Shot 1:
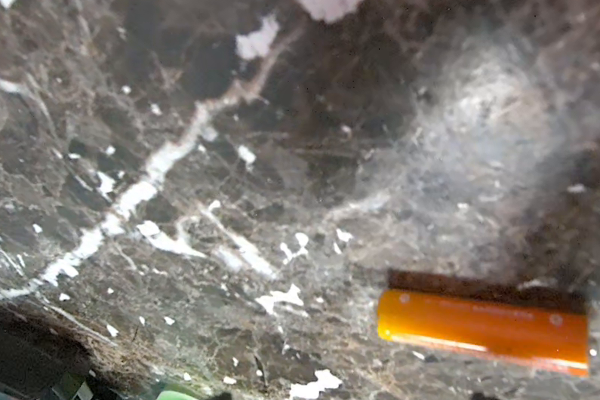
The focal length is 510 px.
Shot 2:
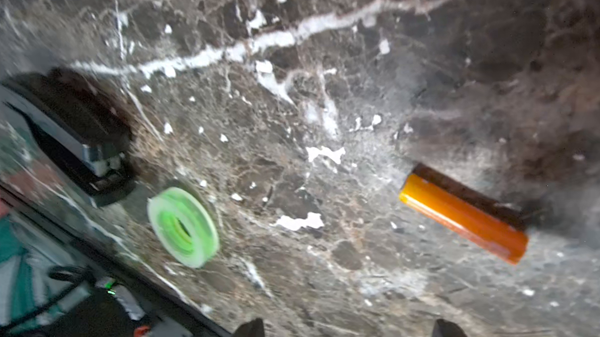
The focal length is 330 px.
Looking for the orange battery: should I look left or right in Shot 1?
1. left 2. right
2
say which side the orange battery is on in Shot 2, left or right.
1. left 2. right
2
